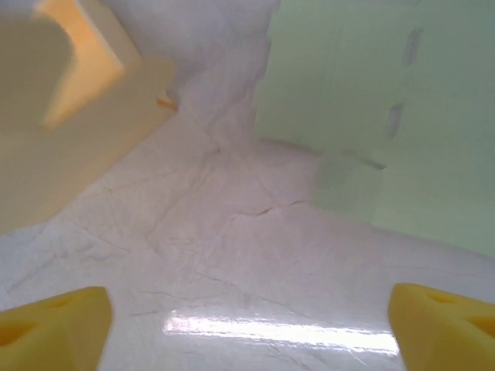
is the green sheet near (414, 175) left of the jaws no
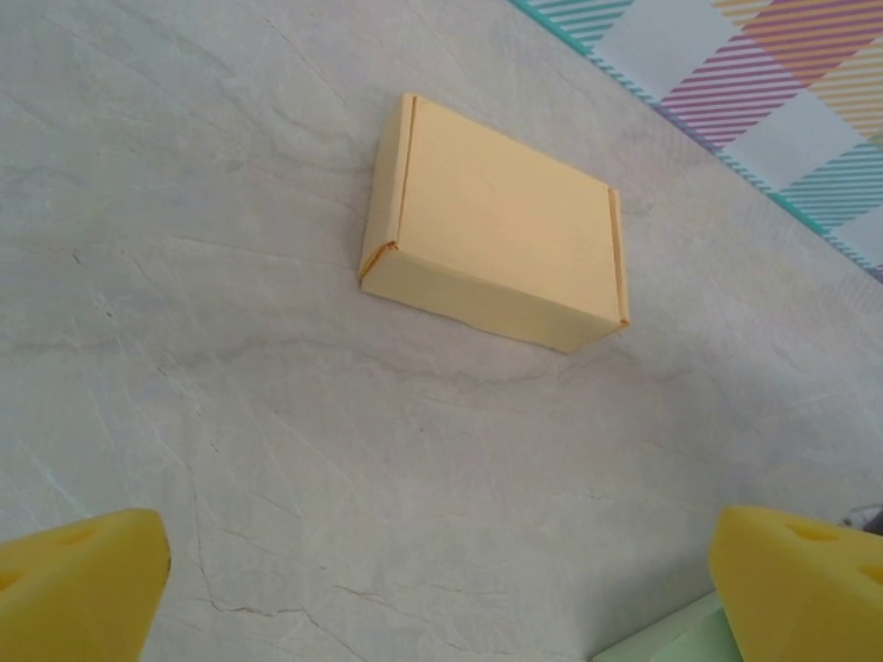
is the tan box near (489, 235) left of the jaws no
